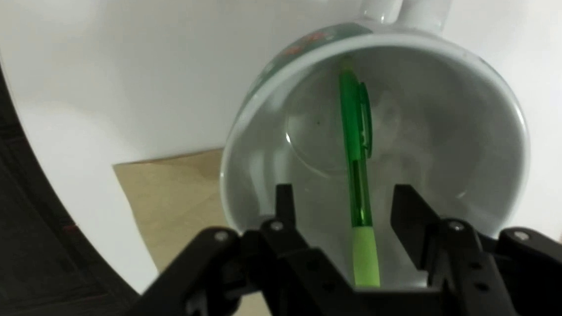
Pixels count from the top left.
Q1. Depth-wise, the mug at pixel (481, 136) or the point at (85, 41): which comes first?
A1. The mug at pixel (481, 136) is closer.

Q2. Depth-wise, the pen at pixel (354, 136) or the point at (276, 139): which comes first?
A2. The pen at pixel (354, 136) is closer.

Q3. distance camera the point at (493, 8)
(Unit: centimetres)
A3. It's roughly 19.5 centimetres from the lens.

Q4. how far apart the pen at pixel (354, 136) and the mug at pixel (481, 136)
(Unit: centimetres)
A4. 5.3 centimetres or so.

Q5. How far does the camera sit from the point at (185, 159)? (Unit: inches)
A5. I'd say 9.0 inches.

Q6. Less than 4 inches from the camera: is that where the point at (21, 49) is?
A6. No

